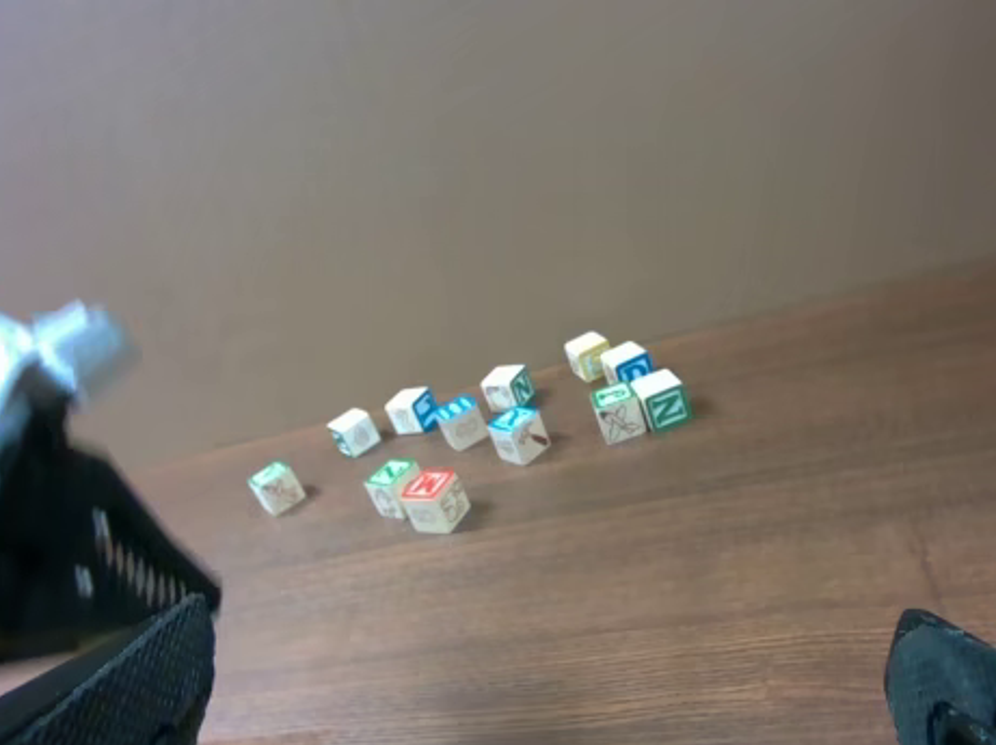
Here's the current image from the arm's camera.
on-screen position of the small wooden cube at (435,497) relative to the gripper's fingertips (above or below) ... above
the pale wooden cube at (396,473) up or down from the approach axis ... down
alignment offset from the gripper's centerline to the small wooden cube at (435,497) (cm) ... left 8, then down 18
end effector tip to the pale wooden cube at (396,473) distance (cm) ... 42
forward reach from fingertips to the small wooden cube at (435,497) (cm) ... 31
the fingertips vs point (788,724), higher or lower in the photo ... higher
